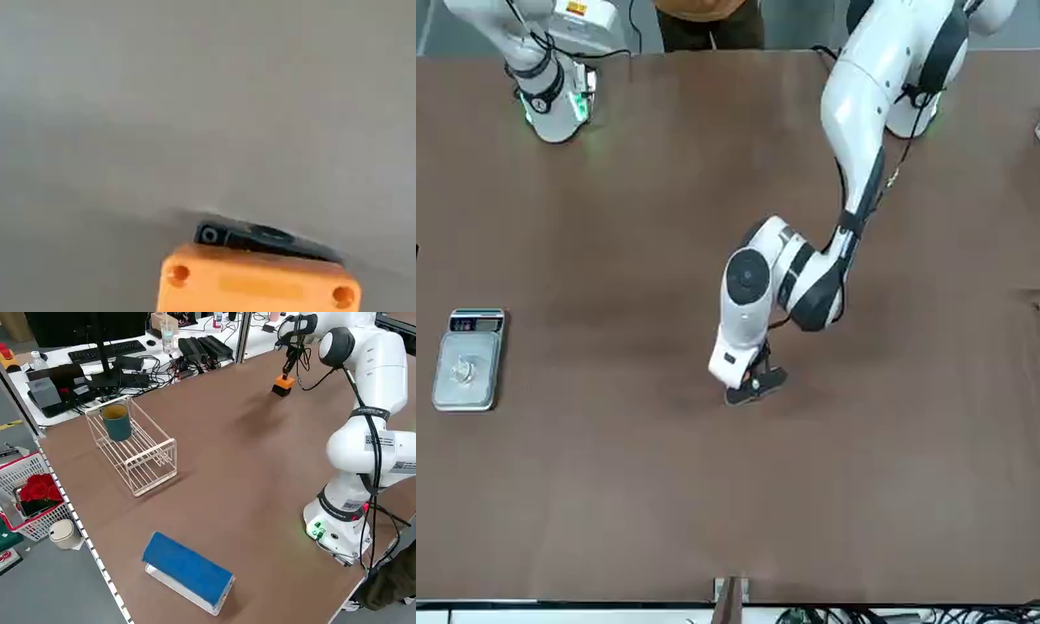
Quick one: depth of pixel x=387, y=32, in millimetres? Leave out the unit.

222

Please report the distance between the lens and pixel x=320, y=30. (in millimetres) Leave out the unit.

225

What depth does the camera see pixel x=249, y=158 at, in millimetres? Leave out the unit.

227

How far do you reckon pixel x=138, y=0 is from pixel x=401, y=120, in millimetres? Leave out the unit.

144

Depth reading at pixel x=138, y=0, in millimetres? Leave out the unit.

235

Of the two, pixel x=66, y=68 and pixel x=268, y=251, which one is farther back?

pixel x=66, y=68

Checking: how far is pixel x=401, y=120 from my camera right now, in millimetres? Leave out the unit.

220

